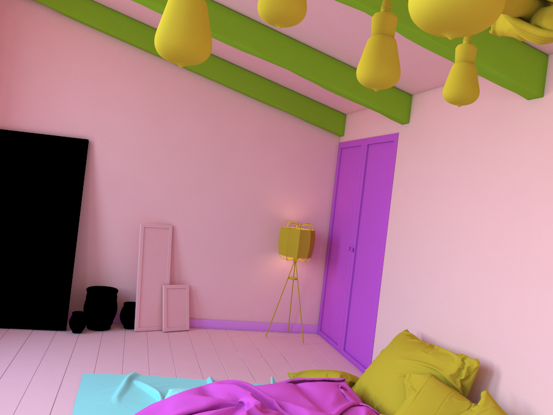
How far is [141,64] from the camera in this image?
6529 mm

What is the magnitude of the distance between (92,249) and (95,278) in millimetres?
361

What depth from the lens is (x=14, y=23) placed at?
6149 millimetres

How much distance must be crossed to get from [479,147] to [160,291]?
4065mm

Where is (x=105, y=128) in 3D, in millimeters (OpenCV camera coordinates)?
(-2053, -951, 6463)

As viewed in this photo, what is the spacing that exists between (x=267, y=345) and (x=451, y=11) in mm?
6163

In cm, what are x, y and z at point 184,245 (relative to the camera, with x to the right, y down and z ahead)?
(-116, 47, 678)

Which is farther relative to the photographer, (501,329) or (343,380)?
(343,380)

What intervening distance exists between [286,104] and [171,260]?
8.04ft

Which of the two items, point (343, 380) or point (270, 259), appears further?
point (270, 259)

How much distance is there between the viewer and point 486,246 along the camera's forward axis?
13.3 ft

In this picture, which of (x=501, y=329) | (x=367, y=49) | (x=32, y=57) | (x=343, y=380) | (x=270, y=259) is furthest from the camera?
(x=270, y=259)

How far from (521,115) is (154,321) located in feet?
15.2

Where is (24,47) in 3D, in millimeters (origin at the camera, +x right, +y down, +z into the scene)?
(-2918, -1852, 6186)

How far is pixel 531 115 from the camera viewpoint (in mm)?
3736

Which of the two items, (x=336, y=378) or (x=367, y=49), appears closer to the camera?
(x=367, y=49)

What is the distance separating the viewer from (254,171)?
695cm

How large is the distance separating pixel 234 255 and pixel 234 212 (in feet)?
1.81

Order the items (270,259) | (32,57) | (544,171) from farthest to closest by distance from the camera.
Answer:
(270,259) > (32,57) > (544,171)

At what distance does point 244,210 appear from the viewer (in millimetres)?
6949

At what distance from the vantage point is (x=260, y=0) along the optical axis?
1090mm

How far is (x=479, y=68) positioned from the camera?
3.58m

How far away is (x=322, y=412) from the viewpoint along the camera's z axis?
138 inches
